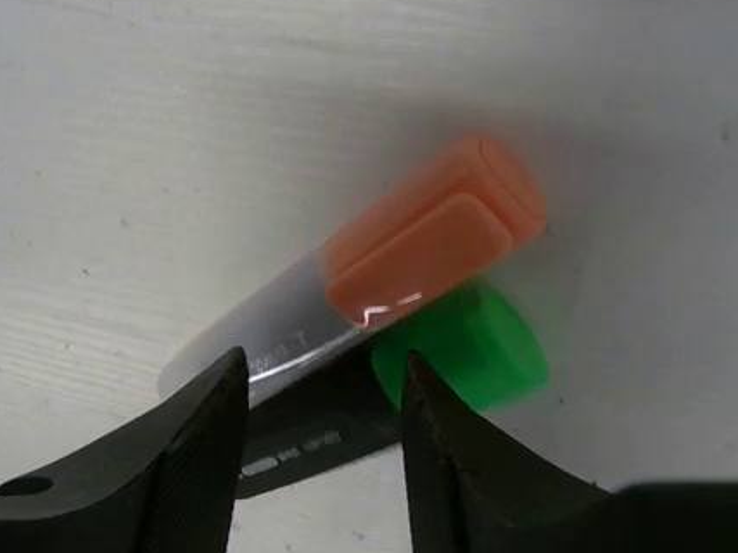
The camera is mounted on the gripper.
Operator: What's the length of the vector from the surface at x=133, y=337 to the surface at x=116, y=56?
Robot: 8.5 cm
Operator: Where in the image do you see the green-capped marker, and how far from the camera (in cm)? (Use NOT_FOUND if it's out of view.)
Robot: x=465, y=356, 14.4 cm
